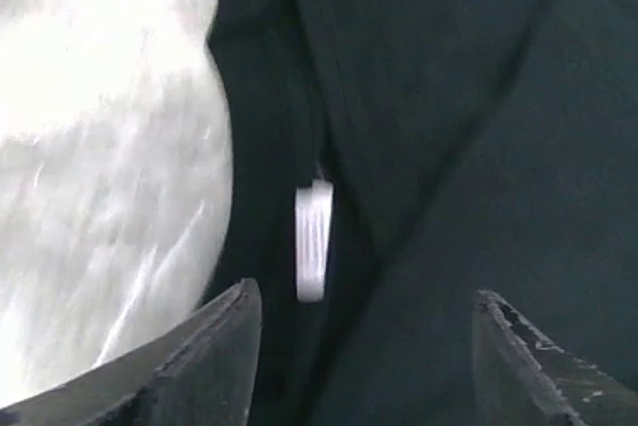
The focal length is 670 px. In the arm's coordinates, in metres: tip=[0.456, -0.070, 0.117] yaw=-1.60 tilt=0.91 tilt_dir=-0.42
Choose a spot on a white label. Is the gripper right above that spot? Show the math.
White label: at (316, 199)
Spot straight below the gripper: (262, 260)
Offset right in the picture ≈ 0.018 m
Offset up in the picture ≈ 0.022 m
Picture right, in the arm's axes = (cos(yaw), sin(yaw)) = (cos(-1.60), sin(-1.60)) = (-0.029, -1.000)
Picture up, in the arm's axes = (-sin(yaw), cos(yaw)) = (1.000, -0.029)
Move = offset right × picture right + offset up × picture up = 0.018 × (-0.029, -1.000) + 0.022 × (1.000, -0.029) = (0.021, -0.019) m
New position = tip + move = (0.456, -0.070) + (0.021, -0.019) = (0.477, -0.089) m
Length of the move = √(0.021² + (-0.019)²) = 0.028 m
Lined up (within 0.02 m)? 0.028 ≥ 0.02, so no
